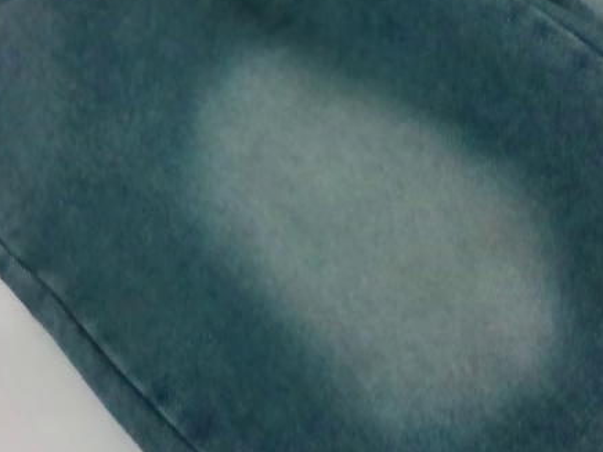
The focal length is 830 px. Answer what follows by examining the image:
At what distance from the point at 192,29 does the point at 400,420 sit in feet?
0.641

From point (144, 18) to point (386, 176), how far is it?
0.472 ft

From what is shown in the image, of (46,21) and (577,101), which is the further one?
(46,21)

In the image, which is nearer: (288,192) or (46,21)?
(288,192)

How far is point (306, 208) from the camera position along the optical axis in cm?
32.4

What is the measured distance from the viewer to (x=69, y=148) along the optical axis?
14.66 inches

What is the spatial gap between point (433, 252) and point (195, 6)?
6.37 inches

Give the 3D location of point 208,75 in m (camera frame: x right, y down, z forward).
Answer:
(-0.040, -0.065, 0.362)

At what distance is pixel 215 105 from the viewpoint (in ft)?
1.168

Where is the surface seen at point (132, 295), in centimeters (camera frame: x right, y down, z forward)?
(-6.7, 2.7, 33.5)

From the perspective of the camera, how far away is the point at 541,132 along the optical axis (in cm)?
29.8

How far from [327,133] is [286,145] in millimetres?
17

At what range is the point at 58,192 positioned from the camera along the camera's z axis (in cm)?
36.6

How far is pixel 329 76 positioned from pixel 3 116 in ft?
0.511

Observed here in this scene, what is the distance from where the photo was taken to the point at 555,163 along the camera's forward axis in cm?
29.4

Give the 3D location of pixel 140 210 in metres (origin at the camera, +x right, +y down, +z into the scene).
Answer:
(-0.067, -0.006, 0.349)

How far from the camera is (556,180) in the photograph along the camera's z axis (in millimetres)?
292

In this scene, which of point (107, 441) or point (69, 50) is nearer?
point (107, 441)

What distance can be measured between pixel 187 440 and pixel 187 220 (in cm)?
8.8

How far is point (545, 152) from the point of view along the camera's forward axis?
296 mm

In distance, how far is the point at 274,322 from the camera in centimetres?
31.0
